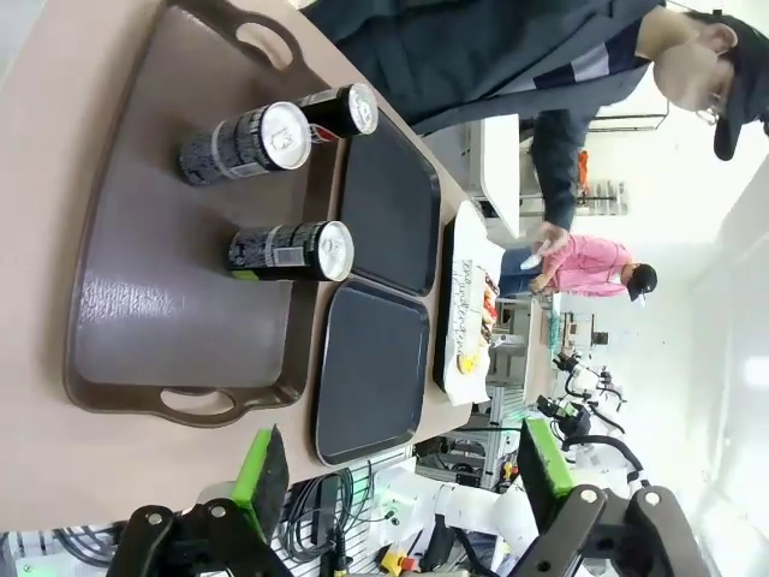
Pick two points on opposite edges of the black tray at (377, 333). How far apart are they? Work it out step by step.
Real size ≈ 26.7 cm
Edge pixels: (362, 457), (383, 290)
Size in pixels = √((383 − 362)² + (457 − 290)²) = 168 px
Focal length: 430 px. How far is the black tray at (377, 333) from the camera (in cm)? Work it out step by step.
Depth = focal length × real size ÷ size in pixels = 430 × 26.7 ÷ 168 = 68.3 cm
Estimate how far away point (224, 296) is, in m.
0.40
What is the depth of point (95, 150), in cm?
26.2
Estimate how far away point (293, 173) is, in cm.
47.7
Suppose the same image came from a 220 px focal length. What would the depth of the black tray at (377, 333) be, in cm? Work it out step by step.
Depth = focal length × real size ÷ size in pixels = 220 × 26.7 ÷ 168 = 35.0 cm
